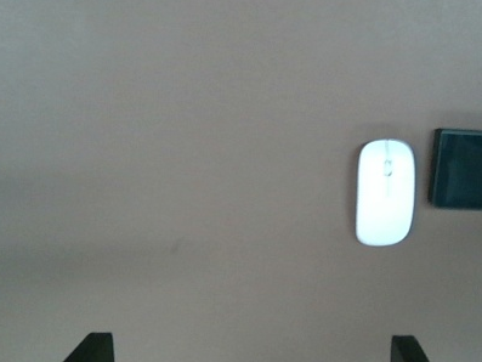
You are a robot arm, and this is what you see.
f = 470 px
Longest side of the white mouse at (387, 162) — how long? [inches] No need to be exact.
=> About 4 inches, I think.
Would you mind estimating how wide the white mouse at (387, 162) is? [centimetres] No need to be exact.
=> Maybe 6 centimetres.
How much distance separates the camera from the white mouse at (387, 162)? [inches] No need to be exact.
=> Depth: 19 inches.
